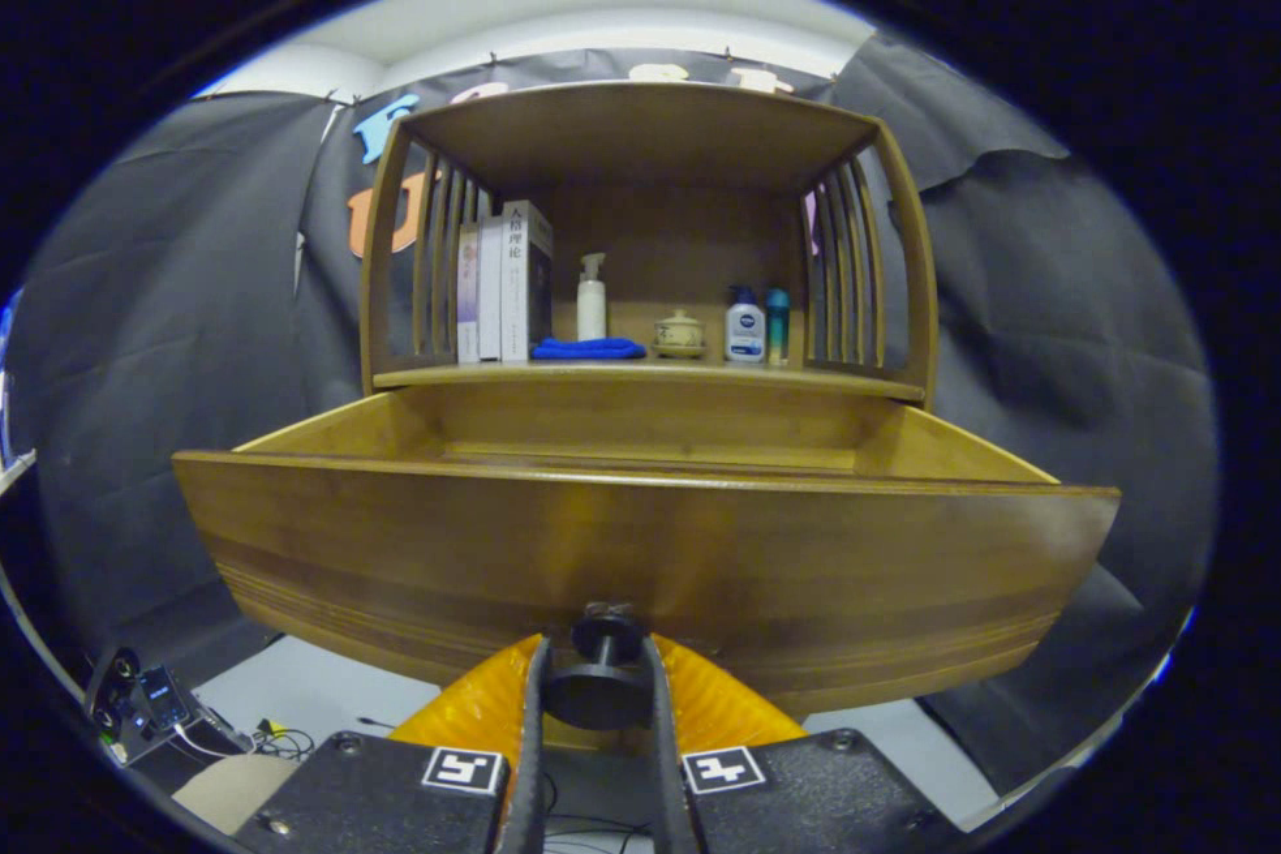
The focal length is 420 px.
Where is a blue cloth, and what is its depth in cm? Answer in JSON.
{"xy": [594, 347], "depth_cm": 54.2}
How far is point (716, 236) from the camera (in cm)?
56.8
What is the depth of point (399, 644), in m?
0.17
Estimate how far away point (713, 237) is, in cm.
57.0
